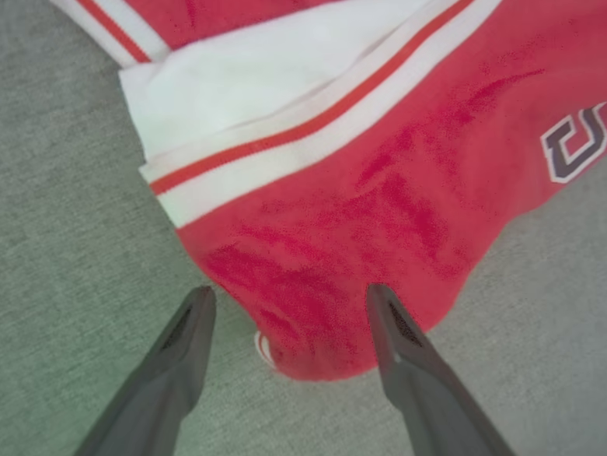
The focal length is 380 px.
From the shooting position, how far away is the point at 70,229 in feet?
0.42

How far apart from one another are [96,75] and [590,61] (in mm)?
206

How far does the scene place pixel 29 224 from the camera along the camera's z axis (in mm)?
126

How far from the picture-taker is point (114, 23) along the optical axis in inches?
5.08

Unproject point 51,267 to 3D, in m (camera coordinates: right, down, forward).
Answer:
(-0.087, 0.013, 0.127)

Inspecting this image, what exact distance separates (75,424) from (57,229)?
69 mm

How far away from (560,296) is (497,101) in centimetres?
9.4

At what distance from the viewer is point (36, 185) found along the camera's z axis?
0.414ft

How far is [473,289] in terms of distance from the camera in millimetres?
161

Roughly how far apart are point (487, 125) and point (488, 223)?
0.04m

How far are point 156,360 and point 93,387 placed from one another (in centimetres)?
7.5

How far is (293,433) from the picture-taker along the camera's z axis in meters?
0.14

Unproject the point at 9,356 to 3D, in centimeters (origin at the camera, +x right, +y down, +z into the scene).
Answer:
(-10.0, 4.4, 12.4)

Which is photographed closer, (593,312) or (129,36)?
(129,36)

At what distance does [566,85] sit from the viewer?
0.16m

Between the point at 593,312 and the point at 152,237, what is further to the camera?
the point at 593,312

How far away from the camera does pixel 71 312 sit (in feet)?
0.42

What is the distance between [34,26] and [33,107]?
29 millimetres

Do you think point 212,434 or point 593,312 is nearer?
point 212,434

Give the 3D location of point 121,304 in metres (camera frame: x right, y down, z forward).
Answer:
(-0.064, 0.027, 0.131)

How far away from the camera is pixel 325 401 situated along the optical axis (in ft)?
0.48
